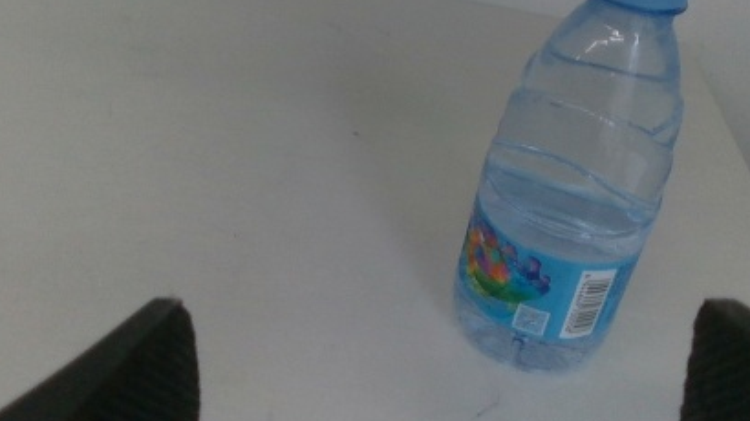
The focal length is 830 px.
> Camera-to-bottle near (577, 167) range?
(A) 266 mm
(B) 61 mm
(C) 555 mm
(D) 127 mm
A
> What's the sideways correction so the jaws line up with the bottle near (577, 167)?
(A) left by 48 mm
(B) right by 48 mm
B
